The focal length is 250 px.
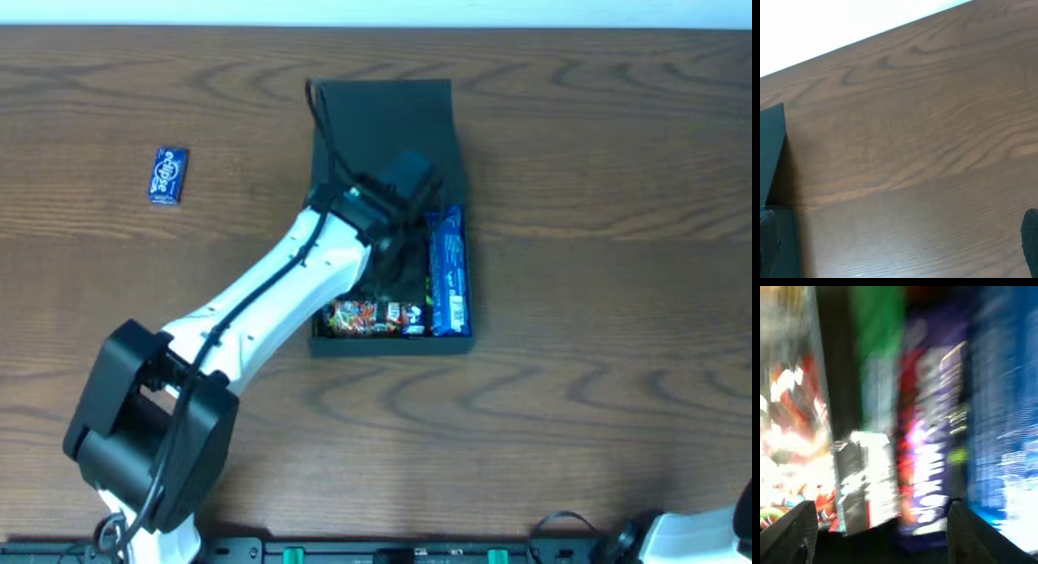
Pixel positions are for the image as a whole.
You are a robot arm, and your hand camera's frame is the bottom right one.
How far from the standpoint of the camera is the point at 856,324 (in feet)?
0.268

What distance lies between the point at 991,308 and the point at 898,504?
10.1cm

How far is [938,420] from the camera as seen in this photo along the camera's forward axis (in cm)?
11.8

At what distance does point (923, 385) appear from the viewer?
10.8 centimetres

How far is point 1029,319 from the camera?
0.099 m

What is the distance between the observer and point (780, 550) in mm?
62

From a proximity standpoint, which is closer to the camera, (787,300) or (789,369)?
(789,369)

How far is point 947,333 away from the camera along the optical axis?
102 millimetres

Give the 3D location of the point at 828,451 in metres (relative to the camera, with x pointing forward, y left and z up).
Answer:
(0.122, 0.035, -0.013)

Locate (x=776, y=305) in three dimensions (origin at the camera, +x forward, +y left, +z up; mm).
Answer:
(117, 60, 58)

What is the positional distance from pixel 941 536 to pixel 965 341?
4.47 inches

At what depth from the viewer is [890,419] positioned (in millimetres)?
106

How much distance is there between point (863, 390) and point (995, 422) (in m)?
0.064

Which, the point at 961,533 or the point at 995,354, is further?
the point at 995,354

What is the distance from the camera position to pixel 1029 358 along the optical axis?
10.5 centimetres

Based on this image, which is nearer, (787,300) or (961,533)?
(961,533)
